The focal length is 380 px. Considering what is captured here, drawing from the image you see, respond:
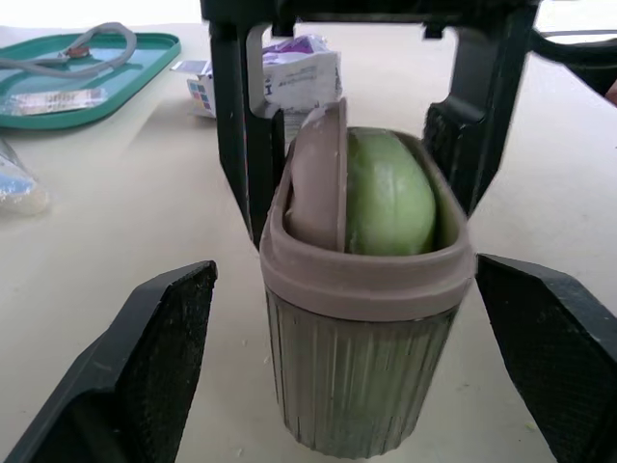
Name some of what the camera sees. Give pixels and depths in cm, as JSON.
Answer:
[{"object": "soap case", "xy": [362, 376], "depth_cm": 7.9}, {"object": "tilted lid", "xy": [318, 173], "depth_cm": 7.2}]

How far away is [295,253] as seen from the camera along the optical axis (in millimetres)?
68

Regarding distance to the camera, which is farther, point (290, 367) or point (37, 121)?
point (37, 121)

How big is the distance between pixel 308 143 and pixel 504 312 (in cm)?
5.6

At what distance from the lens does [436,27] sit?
9.3 centimetres

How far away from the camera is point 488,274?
8.9 centimetres

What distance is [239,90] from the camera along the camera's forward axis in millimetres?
92

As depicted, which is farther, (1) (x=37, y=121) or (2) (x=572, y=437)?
(1) (x=37, y=121)

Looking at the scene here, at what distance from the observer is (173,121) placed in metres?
0.32

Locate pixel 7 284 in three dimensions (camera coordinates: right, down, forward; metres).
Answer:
(-0.154, 0.026, 0.189)

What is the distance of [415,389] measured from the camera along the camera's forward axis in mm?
88

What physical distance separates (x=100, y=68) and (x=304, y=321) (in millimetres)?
416

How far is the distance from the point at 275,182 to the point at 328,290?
0.147 feet

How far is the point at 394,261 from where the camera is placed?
0.06 metres

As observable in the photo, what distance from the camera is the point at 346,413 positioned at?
8.8 cm

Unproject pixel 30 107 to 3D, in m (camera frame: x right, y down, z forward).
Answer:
(-0.239, -0.106, 0.318)

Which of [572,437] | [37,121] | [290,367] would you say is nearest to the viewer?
[572,437]

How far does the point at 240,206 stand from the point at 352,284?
50 millimetres
